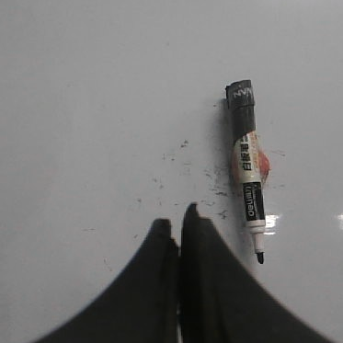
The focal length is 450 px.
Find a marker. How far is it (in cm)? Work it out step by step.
Location: (247, 173)
Edge pixels: (233, 173), (260, 171)
Apparent size = sqrt((260 - 233)^2 + (173 - 171)^2) = 27 px
Physical size: about 2.1 cm
Depth = focal length * physical size / apparent size = 450 * 2.1 / 27 = 35.0 cm
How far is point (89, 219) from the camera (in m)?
0.358
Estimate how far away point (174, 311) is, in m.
0.091
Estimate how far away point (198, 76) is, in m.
0.380
